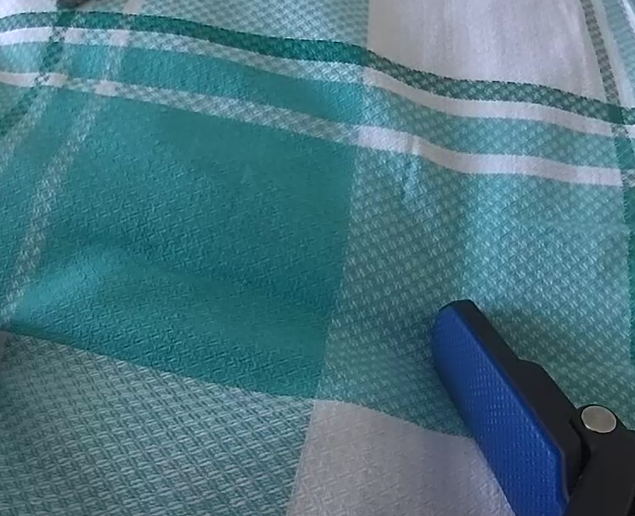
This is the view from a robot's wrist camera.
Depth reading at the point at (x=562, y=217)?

The point at (x=562, y=217) sits about 4.5 inches away.

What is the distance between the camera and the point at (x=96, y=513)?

The depth is 3.0 inches.

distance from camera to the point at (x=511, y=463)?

It's about 3.1 inches away.

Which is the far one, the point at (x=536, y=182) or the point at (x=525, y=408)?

The point at (x=536, y=182) is farther.

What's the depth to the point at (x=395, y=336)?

About 4.1 inches.

